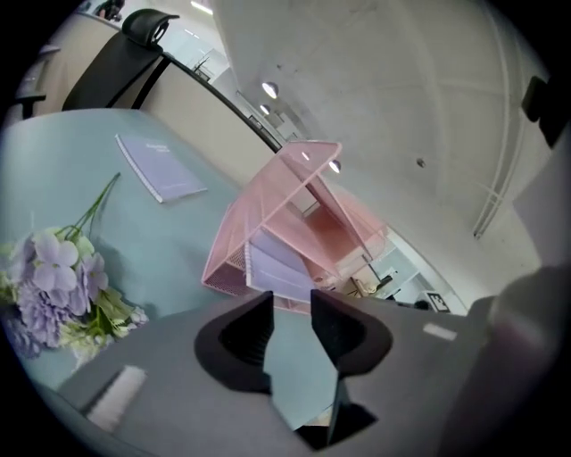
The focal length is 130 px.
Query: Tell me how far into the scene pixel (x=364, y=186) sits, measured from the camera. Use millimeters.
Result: 4004 millimeters
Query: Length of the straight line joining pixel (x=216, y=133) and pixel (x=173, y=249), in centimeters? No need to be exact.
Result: 55 centimeters
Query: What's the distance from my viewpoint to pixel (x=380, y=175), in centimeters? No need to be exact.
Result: 370 centimeters
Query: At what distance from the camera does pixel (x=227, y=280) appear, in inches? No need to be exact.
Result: 9 inches
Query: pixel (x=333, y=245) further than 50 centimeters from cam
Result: No
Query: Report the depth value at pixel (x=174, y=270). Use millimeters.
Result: 167 millimeters
